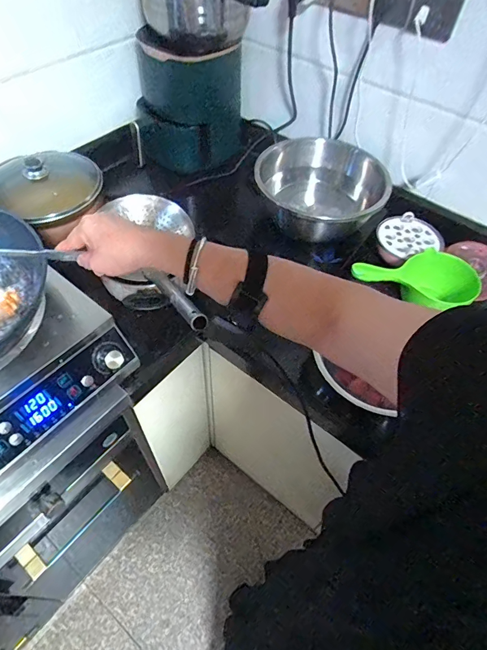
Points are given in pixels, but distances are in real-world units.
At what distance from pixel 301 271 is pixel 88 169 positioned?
2.061ft

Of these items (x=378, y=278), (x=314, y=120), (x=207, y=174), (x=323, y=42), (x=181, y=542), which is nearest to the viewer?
(x=378, y=278)

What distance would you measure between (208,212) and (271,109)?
33.1 centimetres

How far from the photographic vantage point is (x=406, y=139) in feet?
2.96

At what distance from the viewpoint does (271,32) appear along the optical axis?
0.96m

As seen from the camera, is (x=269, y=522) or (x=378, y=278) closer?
(x=378, y=278)

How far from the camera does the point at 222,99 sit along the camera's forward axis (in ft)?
3.45

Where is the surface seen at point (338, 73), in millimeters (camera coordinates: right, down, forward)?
(213, -566, 893)

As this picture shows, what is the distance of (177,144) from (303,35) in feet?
1.31

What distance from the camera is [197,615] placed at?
1.15 m

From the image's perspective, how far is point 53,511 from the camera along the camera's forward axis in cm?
69.5

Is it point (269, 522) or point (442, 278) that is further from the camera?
point (269, 522)

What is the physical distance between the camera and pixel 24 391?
59.2cm

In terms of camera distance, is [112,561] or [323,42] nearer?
[323,42]

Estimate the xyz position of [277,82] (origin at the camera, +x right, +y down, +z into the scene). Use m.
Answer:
(0.089, -0.643, 1.053)

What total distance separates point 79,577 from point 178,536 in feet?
1.08

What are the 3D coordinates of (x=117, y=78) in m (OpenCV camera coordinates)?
(-0.341, -0.668, 1.077)

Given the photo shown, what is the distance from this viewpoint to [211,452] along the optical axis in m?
1.38

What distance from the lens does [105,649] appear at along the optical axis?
3.616ft

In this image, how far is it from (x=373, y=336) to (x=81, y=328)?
47.3 centimetres

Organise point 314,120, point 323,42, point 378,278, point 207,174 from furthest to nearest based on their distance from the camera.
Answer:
point 207,174 > point 314,120 > point 323,42 > point 378,278

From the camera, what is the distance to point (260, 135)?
44.73 inches
